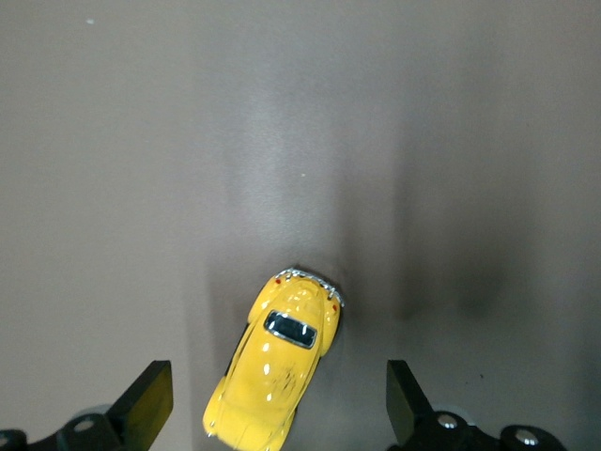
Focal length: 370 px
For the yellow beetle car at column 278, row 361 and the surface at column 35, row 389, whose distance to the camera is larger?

surface at column 35, row 389

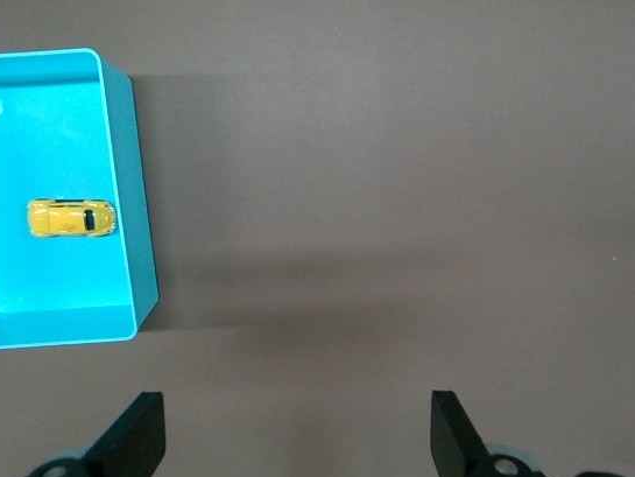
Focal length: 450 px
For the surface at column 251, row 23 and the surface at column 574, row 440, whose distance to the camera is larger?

surface at column 574, row 440

